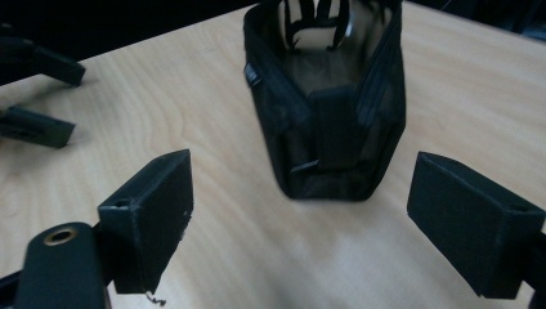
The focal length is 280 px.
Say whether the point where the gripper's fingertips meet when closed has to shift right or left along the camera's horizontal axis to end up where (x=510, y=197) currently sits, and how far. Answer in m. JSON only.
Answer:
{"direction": "right", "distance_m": 0.047}

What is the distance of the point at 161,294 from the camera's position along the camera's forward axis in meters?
0.144

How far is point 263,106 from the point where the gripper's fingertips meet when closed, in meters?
0.048

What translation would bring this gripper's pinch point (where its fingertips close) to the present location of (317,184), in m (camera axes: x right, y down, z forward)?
(0.017, 0.011, 0.049)

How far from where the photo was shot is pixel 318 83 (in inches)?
9.74

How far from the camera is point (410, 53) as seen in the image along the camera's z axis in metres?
0.292

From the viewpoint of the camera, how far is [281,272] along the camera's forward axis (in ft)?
0.485

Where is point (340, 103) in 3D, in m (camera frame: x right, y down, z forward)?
(0.030, -0.023, 0.125)

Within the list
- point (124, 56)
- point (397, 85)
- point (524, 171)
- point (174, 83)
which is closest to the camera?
point (397, 85)

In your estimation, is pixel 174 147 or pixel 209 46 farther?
pixel 209 46

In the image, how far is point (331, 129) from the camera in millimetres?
131

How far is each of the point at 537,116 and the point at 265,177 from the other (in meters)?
0.217

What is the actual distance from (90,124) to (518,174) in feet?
1.073

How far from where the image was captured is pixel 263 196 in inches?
7.15

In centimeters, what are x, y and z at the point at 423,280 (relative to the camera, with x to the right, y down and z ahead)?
(7.6, 6.4, 14.1)

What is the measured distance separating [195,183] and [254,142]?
0.054 m

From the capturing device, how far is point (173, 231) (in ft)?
0.260

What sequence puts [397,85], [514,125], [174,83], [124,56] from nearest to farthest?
[397,85], [514,125], [174,83], [124,56]

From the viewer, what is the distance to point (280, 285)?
143 millimetres

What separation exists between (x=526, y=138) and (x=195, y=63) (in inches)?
11.82

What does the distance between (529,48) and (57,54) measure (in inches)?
18.63

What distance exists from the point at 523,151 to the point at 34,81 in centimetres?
45.0

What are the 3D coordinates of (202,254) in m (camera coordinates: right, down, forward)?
(-0.039, 0.056, 0.157)

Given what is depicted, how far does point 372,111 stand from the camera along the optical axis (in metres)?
0.133

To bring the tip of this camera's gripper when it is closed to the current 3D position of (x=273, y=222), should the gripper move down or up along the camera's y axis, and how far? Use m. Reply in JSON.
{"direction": "down", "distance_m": 0.034}

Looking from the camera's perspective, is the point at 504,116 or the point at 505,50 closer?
the point at 504,116

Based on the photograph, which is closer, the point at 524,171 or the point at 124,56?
the point at 524,171
